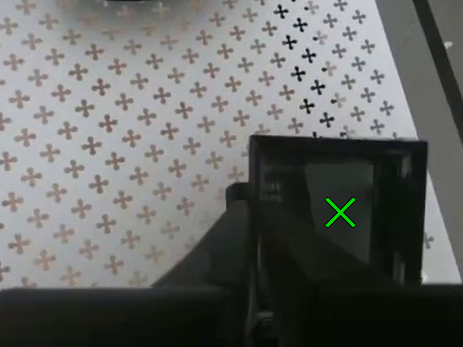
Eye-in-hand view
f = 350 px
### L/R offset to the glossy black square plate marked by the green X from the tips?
right by 2.8 centimeters

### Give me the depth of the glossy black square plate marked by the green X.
roughly 11.5 centimeters

